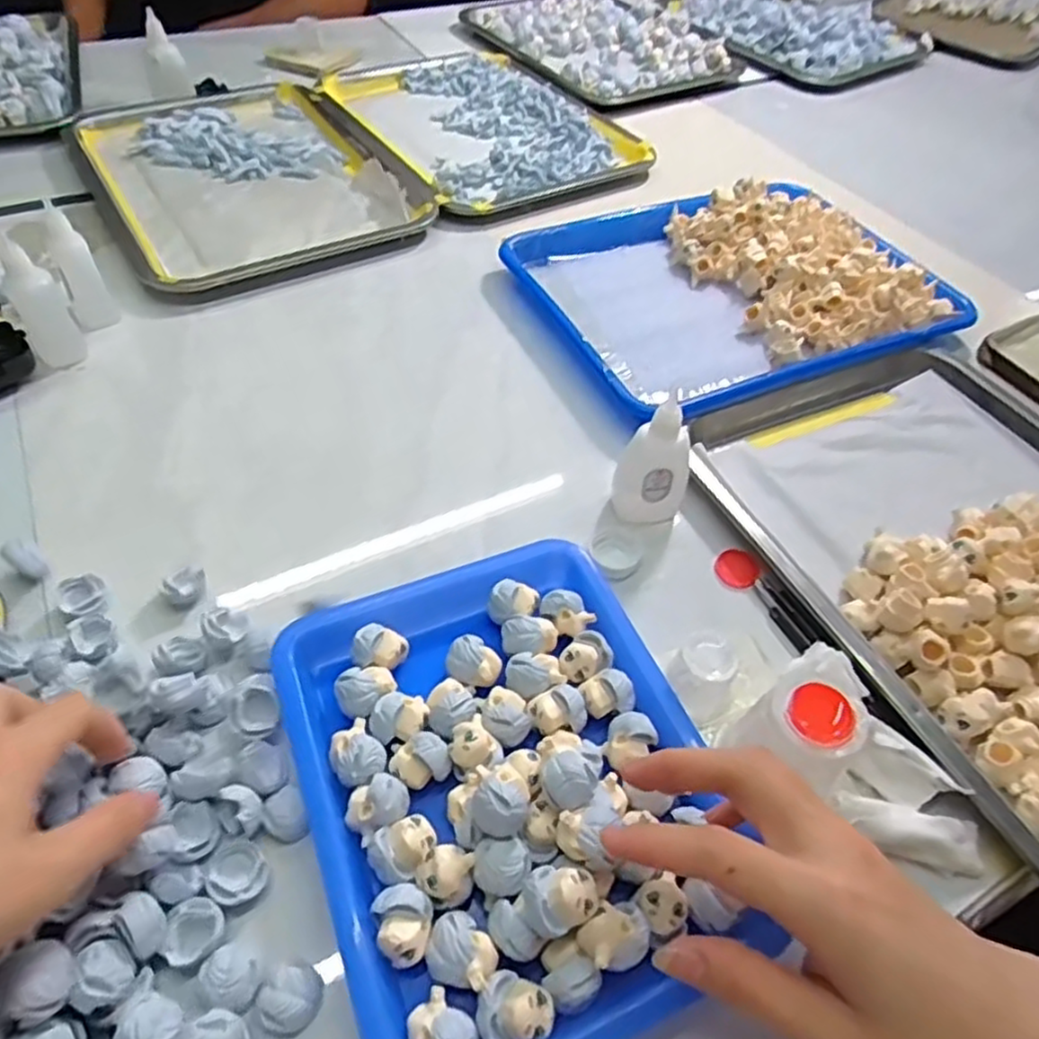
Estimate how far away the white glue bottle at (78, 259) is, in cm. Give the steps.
Edge pixels: (46, 203), (106, 327)
Physical size ≈ 10.1 cm
Size in the image = √((106 − 46)² + (327 − 203)²) = 138 px
Focal length ≈ 700 px
Depth = focal length × physical size / size in the image = 700 × 10.1 / 138 = 51.2 cm
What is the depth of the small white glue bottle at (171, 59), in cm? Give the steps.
Edge pixels: (145, 8), (178, 99)
Physical size ≈ 10.2 cm
Size in the image = √((178 − 145)² + (99 − 8)²) = 97 px
Depth = focal length × physical size / size in the image = 700 × 10.2 / 97 = 73.6 cm
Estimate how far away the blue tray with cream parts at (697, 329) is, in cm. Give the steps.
Edge pixels: (501, 245), (976, 317)
Physical size ≈ 39.7 cm
Size in the image = √((976 − 501)² + (317 − 245)²) = 480 px
Depth = focal length × physical size / size in the image = 700 × 39.7 / 480 = 57.9 cm
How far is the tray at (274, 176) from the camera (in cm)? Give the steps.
Edge pixels: (121, 248), (421, 180)
Physical size ≈ 30.2 cm
Size in the image = √((421 − 121)² + (248 − 180)²) = 308 px
Depth = focal length × physical size / size in the image = 700 × 30.2 / 308 = 68.6 cm
